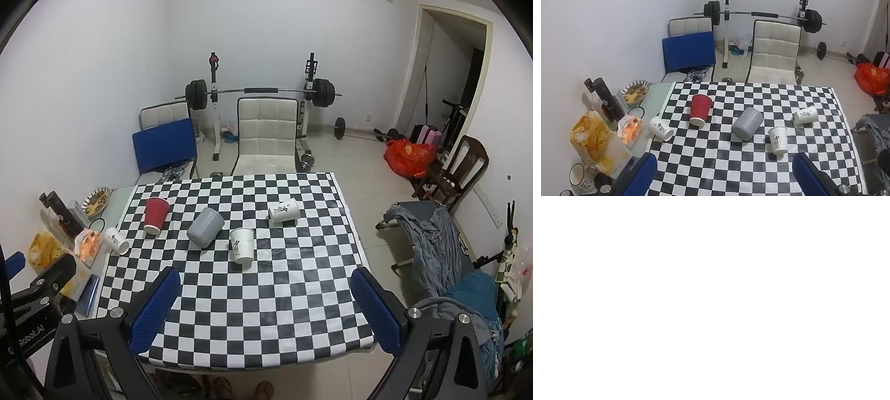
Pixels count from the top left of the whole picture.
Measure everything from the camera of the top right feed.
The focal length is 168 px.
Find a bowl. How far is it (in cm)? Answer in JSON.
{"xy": [635, 90], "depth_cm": 81.5}
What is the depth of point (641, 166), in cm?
8.8
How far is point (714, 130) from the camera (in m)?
0.66
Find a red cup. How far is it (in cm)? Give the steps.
Location: (699, 110)
Edges: (695, 126), (703, 94)
Apparent size = √((703 - 695)² + (126 - 94)²) = 33 px
Real size ≈ 13.0 cm
Distance = focal length × real size / apparent size = 168 × 13.0 / 33 = 66.2 cm
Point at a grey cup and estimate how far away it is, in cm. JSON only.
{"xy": [747, 124], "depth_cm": 58.4}
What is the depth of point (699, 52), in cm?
138.2
